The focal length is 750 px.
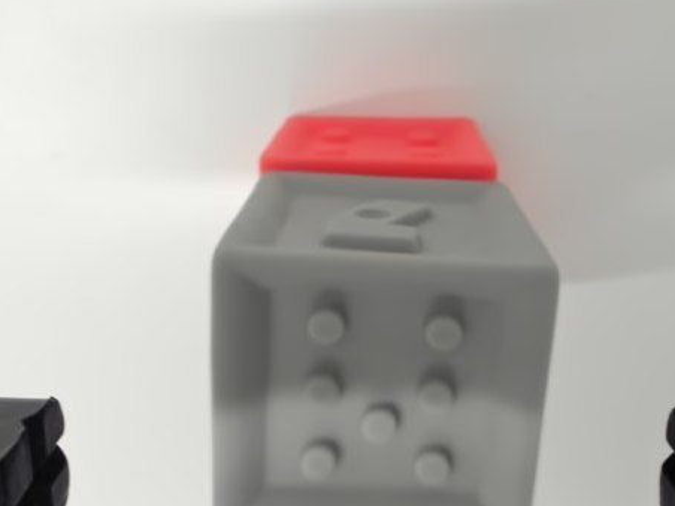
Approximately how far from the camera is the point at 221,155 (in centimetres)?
22.6

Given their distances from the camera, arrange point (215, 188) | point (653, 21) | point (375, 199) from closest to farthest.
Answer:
point (375, 199)
point (653, 21)
point (215, 188)

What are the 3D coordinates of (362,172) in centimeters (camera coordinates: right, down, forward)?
(0.6, -1.9, 17.4)

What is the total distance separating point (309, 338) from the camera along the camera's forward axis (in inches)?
5.13

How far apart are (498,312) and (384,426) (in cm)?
2.9

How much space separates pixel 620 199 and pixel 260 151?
0.11 meters

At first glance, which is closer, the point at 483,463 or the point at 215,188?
the point at 483,463

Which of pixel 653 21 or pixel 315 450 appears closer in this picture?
pixel 315 450

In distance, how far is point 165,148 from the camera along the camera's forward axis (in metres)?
0.23

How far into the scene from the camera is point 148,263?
0.781 ft

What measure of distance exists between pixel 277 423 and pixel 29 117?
0.14 metres

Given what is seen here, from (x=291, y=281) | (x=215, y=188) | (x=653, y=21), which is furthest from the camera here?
(x=215, y=188)

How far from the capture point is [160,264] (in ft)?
0.78

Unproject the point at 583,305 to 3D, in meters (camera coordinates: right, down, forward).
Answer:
(0.077, 0.016, 0.233)

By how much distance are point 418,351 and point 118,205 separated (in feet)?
0.44

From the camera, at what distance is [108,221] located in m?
0.23

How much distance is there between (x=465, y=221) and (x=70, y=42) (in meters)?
0.14

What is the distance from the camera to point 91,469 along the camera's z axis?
0.864ft

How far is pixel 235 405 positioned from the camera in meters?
0.13

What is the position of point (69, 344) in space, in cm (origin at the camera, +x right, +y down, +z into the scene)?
(-8.5, 2.9, 24.9)

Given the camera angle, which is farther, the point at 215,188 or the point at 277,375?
the point at 215,188

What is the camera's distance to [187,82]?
0.22m

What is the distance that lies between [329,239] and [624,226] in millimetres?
126
